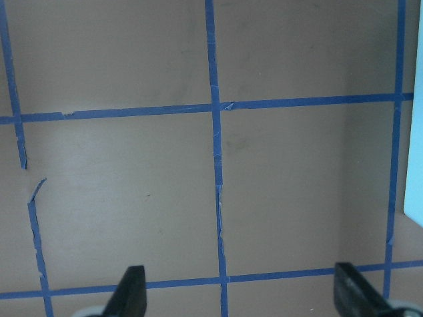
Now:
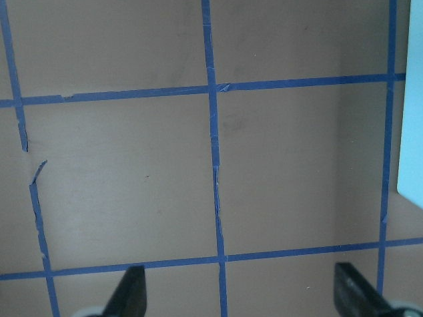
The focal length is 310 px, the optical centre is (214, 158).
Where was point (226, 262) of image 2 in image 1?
[228, 283]
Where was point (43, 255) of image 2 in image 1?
[41, 274]
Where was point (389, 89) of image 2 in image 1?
[397, 108]
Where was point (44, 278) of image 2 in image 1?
[41, 298]
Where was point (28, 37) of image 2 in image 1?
[29, 54]
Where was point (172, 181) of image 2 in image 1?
[174, 201]
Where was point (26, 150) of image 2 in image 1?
[25, 168]
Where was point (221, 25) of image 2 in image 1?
[225, 43]
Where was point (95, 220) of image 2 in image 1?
[95, 239]
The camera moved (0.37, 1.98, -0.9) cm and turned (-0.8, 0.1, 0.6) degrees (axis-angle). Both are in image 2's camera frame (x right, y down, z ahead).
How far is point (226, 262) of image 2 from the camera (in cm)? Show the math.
In image 1: (228, 283)
Lens distortion: small
Without the rotation = (228, 283) rotated by (0.8, -0.1, -0.6) degrees = (229, 278)
Shift in y = 278 - 262 = 16 px
Pixels from centre = 278 - 158 = 120 px
Depth = (focal length × move down - pixels from centre × move ahead) / shift = (310 × 1.98 - 120 × (-0.9)) / 16 = (613.8 - (-108)) / 16 = 721.8 / 16 = 45.1 cm
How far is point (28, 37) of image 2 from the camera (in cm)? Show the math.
In image 1: (29, 54)
Lens distortion: small
Without the rotation = (29, 54) rotated by (0.8, -0.1, -0.6) degrees = (26, 51)
Shift in y = 51 - 37 = 14 px
Pixels from centre = 51 - 158 = -107 px
Depth = (focal length × move down - pixels from centre × move ahead) / shift = (310 × 1.98 - (-107) × (-0.9)) / 14 = (613.8 - 96.3) / 14 = 517.5 / 14 = 37.0 cm
